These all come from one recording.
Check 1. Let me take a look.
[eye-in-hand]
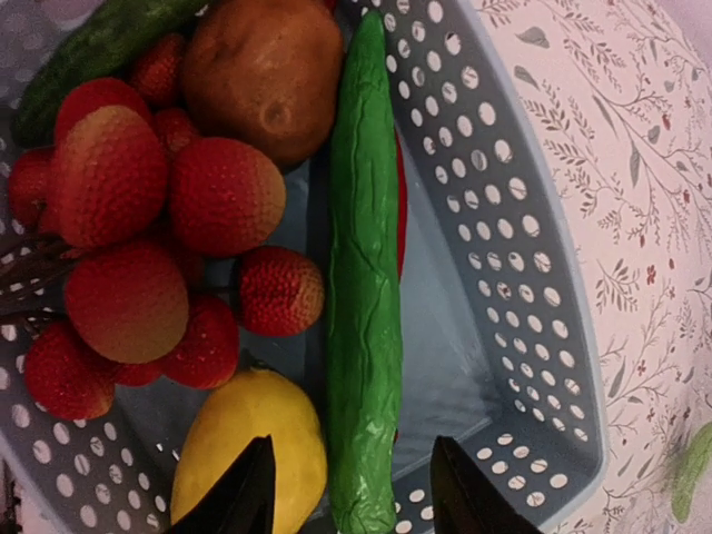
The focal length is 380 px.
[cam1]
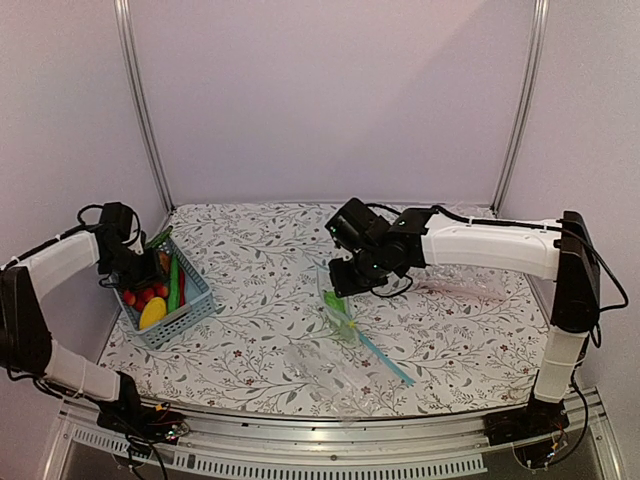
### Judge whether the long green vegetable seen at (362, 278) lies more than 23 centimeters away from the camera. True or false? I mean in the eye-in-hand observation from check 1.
False.

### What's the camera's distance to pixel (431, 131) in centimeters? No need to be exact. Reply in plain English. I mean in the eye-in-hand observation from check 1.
The distance between the lens and pixel (431, 131) is 16 centimeters.

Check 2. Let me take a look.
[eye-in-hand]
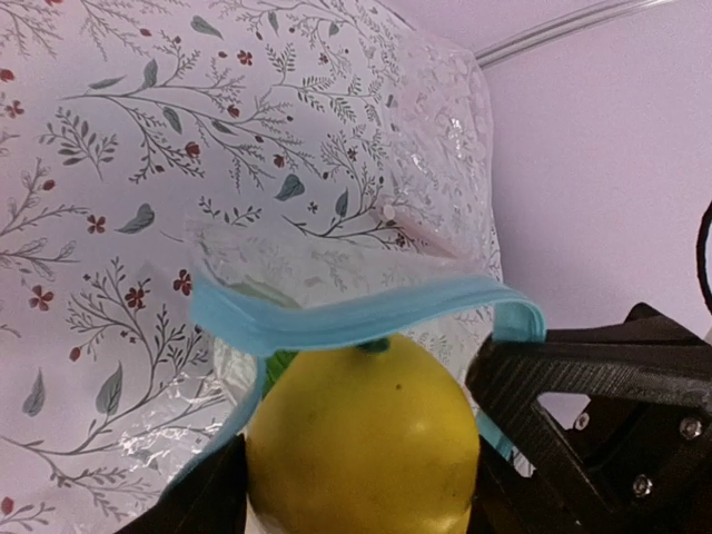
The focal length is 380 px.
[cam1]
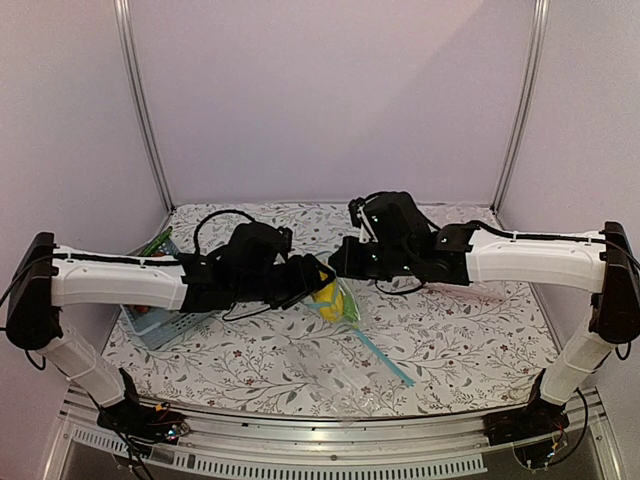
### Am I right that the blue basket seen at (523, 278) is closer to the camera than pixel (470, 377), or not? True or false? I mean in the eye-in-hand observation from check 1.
True.

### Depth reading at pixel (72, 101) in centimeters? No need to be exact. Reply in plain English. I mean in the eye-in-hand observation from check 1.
The camera sees pixel (72, 101) at a depth of 10 centimeters.

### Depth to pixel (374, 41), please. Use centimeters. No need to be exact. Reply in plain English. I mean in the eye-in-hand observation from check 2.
Pixel (374, 41) has a depth from the camera of 45 centimeters.

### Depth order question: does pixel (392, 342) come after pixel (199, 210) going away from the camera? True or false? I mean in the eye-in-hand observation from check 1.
True.

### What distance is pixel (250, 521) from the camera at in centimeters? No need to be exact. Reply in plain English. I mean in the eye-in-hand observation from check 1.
Pixel (250, 521) lies at roughly 7 centimeters from the camera.

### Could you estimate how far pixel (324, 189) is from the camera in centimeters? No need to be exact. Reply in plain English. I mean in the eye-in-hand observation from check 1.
Measured from the camera, pixel (324, 189) is 18 centimeters away.

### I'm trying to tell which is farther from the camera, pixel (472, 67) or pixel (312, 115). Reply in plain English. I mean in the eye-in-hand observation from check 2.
Ranking pixel (472, 67) and pixel (312, 115) by depth, the farther comes out as pixel (472, 67).

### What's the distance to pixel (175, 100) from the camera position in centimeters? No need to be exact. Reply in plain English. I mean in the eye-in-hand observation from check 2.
As far as I can tell, pixel (175, 100) is 24 centimeters from the camera.

